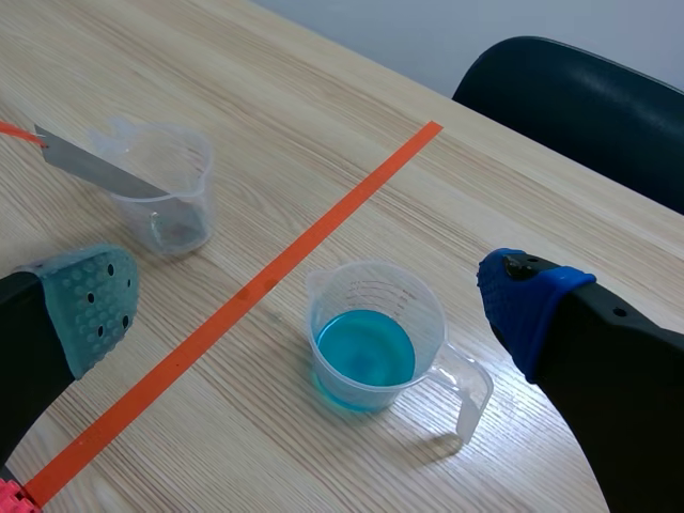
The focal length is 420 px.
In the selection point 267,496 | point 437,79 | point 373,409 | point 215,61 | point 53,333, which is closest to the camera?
point 53,333

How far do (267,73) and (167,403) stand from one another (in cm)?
44.6

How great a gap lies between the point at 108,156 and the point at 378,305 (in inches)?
10.02

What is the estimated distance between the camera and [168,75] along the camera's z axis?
1.792 feet

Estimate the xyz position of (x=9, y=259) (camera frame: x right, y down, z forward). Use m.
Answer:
(-0.304, 0.004, 0.369)

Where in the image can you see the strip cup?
(161, 184)

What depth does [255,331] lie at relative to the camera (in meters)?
0.354

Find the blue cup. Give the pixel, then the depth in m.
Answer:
[369, 343], 0.328 m

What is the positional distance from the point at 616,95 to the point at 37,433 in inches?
27.09

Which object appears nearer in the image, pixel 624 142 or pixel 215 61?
pixel 624 142

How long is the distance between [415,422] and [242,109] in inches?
16.28

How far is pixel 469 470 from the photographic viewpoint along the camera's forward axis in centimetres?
30.8

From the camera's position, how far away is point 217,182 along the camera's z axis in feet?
1.469

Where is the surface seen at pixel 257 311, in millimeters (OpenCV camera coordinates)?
(-80, 50, 364)

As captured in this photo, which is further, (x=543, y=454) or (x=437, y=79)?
(x=437, y=79)

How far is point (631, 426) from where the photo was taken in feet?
0.229

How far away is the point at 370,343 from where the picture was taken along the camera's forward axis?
0.328 metres

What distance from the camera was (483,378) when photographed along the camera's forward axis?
34.8cm

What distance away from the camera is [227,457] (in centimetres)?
29.6
